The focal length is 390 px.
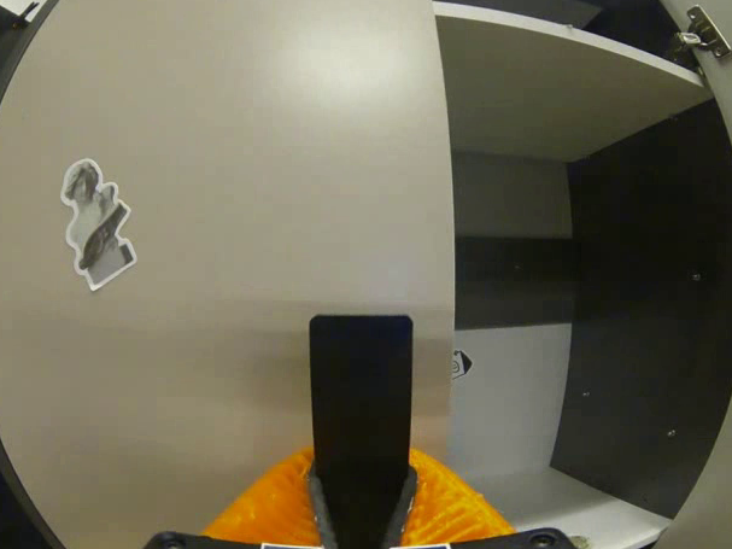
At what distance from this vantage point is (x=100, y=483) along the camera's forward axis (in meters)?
0.132

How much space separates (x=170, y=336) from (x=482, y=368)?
0.401 metres

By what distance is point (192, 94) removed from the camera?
0.463 ft

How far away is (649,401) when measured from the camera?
0.288 m

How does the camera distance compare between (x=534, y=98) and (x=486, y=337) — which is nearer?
(x=534, y=98)

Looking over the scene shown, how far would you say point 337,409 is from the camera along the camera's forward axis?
0.379ft

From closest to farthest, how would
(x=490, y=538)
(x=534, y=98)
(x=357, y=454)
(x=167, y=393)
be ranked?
(x=490, y=538) < (x=357, y=454) < (x=167, y=393) < (x=534, y=98)

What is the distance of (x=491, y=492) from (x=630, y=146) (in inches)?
18.54

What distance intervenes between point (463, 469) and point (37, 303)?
1.682 ft

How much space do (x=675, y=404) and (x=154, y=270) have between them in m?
0.405

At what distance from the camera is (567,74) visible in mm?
220

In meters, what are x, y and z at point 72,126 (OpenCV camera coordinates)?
(-0.142, -0.082, 0.134)

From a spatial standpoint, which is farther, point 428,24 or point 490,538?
point 428,24

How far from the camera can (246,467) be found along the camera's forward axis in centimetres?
14.0

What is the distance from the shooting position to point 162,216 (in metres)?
0.139

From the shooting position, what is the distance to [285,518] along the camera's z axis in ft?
0.282

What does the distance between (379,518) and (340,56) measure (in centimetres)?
19.8

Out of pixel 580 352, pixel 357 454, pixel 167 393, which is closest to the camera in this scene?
pixel 357 454

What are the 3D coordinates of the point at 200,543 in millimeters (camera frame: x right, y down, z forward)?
(-37, 68, 60)

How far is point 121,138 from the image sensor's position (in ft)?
0.449

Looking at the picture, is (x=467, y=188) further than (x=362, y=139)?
Yes

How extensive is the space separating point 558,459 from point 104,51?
2.232ft

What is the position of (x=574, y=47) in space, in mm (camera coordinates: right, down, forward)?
(135, -167, 182)
